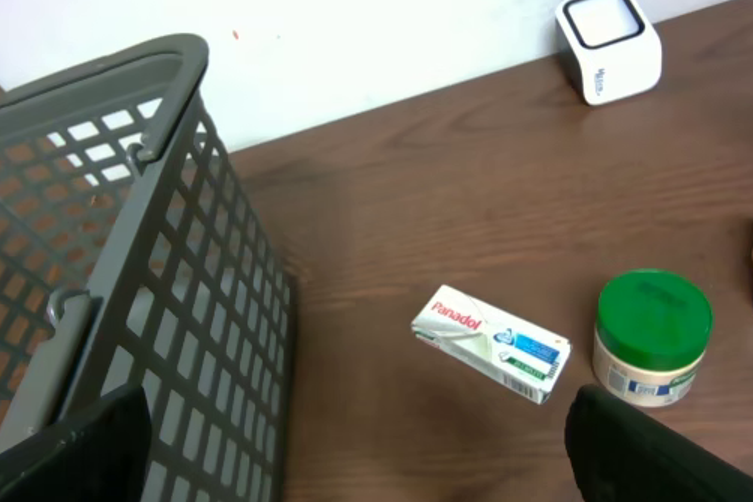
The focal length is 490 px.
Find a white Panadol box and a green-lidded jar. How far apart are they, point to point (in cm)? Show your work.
White Panadol box: pixel (497, 342), depth: about 38.8 cm
Green-lidded jar: pixel (653, 321), depth: about 30.6 cm
Difference in the image plane: about 8.2 cm
Depth difference = 38.8 - 30.6 = 8.2 cm
Total distance = sqrt(difference in the image plane^2 + depth difference^2) = sqrt(8.2^2 + 8.2^2) = 11.6 cm
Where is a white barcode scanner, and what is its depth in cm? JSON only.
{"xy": [611, 45], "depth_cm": 54.0}
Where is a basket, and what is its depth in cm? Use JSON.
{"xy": [63, 209], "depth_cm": 45.1}
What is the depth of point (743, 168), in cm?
46.0
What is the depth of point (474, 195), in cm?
54.3
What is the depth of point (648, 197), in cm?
47.1
